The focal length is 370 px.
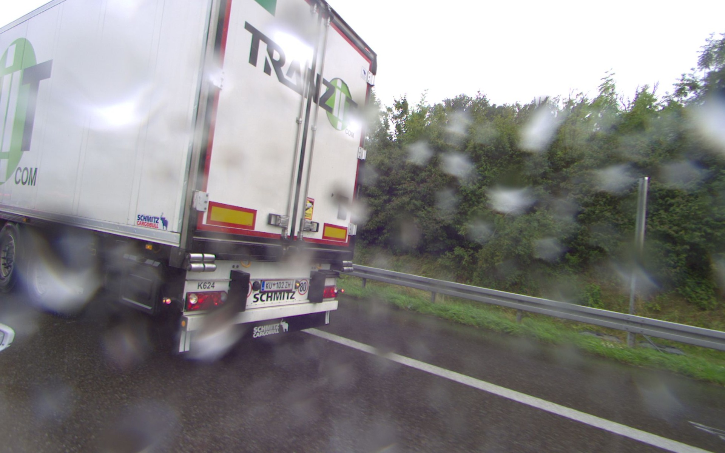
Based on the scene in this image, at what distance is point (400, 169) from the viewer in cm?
1382

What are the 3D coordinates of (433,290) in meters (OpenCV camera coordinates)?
(1.69, 1.25, 9.04)

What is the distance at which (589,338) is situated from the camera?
24.2 feet

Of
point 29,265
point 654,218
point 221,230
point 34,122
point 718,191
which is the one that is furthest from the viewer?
point 654,218

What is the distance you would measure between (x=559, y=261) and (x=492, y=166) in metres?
3.61

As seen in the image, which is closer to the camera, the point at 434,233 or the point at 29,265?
the point at 29,265

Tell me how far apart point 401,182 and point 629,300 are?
765 centimetres

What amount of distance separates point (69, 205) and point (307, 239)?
2750 millimetres

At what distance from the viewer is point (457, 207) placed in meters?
12.6

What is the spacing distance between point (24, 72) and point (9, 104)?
66 centimetres

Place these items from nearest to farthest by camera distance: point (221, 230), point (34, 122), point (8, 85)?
point (221, 230) → point (34, 122) → point (8, 85)

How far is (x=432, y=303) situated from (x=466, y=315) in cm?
93

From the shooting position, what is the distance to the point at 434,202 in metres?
13.3

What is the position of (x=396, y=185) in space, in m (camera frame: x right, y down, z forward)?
(1.21, -1.82, 13.93)

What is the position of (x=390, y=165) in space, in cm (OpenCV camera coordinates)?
(101, -268, 1453)

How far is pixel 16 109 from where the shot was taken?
5.37 meters

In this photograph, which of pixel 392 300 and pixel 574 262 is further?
pixel 574 262

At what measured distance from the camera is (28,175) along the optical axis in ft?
16.5

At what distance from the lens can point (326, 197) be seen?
4.67 meters

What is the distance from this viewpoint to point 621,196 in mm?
10646

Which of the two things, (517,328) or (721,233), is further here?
(721,233)

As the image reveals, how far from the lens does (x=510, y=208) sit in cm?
1237

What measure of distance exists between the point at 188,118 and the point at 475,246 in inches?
459
